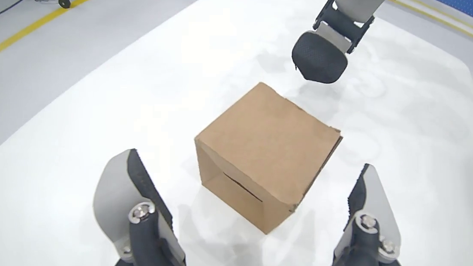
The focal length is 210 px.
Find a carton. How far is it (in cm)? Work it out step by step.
Pixel: (267, 156)
Edges: (219, 116), (309, 188)
Size in the image = √((309 - 219)² + (188 - 116)²) = 115 px
True size ≈ 8.0 cm
Distance = focal length × true size / size in the image = 210 × 8.0 / 115 = 14.6 cm
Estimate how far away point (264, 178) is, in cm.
13.0
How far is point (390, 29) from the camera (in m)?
0.474
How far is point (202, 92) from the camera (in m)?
0.266
